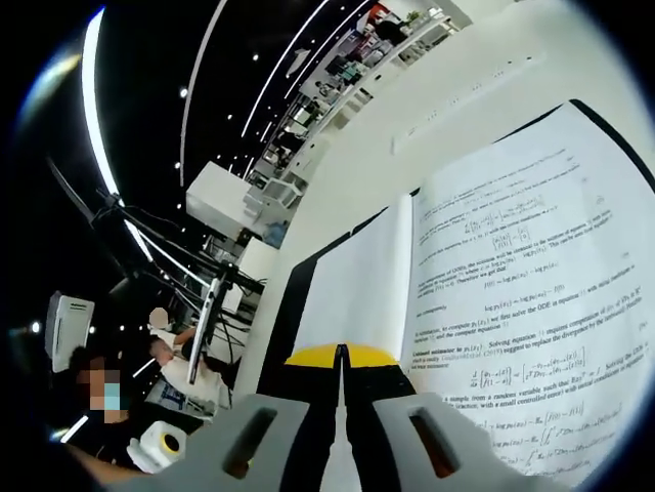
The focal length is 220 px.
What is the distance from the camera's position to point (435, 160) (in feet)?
0.656

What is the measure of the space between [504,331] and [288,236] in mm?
597

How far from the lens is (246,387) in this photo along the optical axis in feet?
1.120

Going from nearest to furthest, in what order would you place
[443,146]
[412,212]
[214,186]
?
[412,212] → [443,146] → [214,186]

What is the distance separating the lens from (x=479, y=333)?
0.272 feet

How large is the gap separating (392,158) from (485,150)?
176 mm

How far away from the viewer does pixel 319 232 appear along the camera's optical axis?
0.395 meters

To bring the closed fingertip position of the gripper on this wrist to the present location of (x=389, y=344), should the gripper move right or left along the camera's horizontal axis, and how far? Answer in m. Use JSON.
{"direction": "right", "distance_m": 0.030}

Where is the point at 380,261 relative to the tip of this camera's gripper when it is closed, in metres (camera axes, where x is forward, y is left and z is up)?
(0.060, -0.034, 0.052)

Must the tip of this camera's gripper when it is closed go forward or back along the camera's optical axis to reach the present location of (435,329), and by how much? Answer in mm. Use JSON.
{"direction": "back", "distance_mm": 19}

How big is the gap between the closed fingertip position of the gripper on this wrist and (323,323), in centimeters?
10.2

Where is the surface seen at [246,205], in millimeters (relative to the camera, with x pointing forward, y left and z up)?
(4044, 1829, 909)

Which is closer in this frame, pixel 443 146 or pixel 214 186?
pixel 443 146

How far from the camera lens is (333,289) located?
0.244 meters

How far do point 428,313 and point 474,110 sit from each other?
23.2 centimetres

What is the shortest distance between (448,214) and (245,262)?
6.400 ft

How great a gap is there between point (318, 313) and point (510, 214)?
215 mm

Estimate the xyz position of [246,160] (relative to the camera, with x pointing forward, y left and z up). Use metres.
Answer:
(4.841, 2.309, 2.300)

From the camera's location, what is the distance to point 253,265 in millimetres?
1869

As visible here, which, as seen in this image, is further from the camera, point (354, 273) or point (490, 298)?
point (354, 273)

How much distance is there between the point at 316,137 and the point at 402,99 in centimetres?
214.7

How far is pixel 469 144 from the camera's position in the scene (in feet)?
0.532

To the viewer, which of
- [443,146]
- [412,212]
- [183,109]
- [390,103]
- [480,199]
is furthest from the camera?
[183,109]

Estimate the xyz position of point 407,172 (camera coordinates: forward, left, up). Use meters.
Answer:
(0.237, -0.085, 0.093)

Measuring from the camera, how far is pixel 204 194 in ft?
12.205

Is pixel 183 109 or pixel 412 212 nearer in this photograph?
pixel 412 212

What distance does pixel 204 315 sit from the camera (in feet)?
1.363
